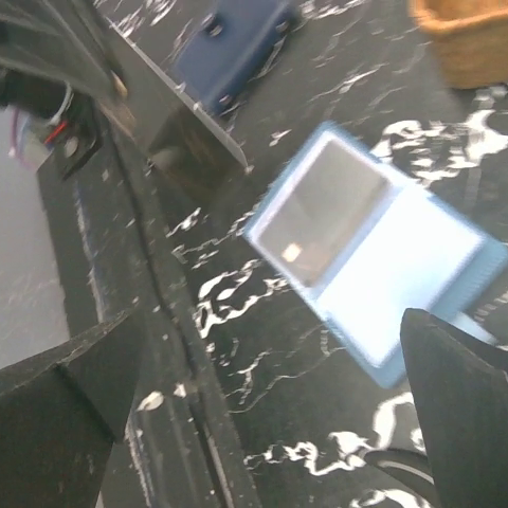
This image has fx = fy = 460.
How far left/right must the TCP travel to sit in line with the wicker basket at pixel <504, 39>?

121 mm right

How far ahead of the fingertips, along the gripper's axis, is the wicker basket?

Approx. 143 mm

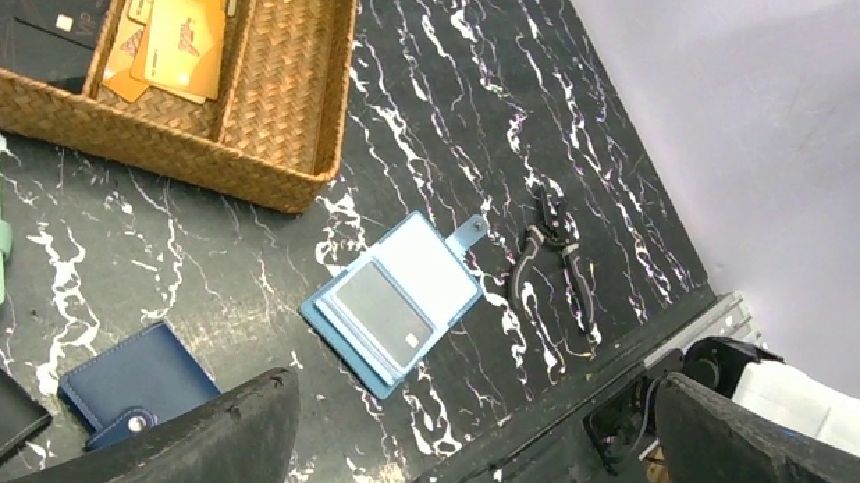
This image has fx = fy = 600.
How far left/right must the TCP travel to sit in line with the navy wallet at pixel <141, 384>?

221 mm left

How far ahead of the fingertips, along the gripper's axis, is the navy wallet at pixel <141, 384>?

Approx. 128 mm

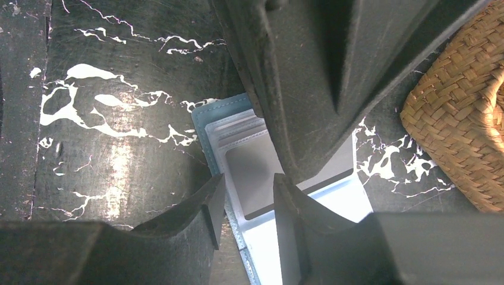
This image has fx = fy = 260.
How far left/right must the TCP travel to sit in line with the woven brown basket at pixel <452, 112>?

137 mm right

How far ahead of the fingertips, along the gripper's axis, is the woven brown basket?

Approx. 37 mm

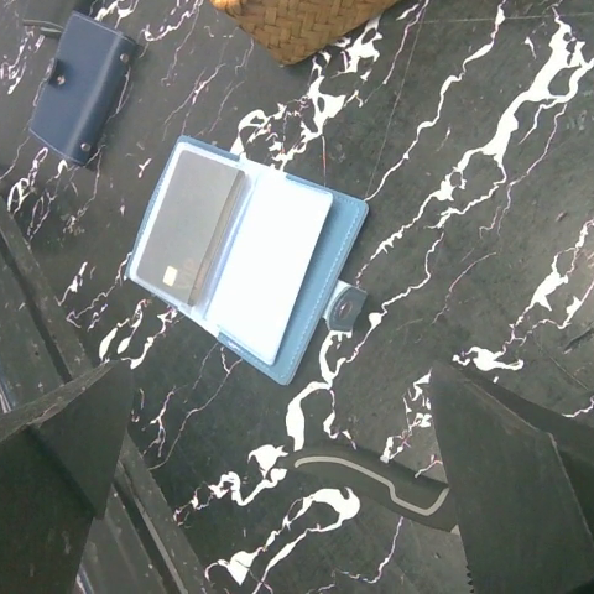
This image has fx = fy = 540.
How far left/right must the TCP travel to sit in line with the wicker basket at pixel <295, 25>?

15 mm right

How far ahead of the fingertips, along the gripper's axis, is the wicker basket?

Approx. 209 mm

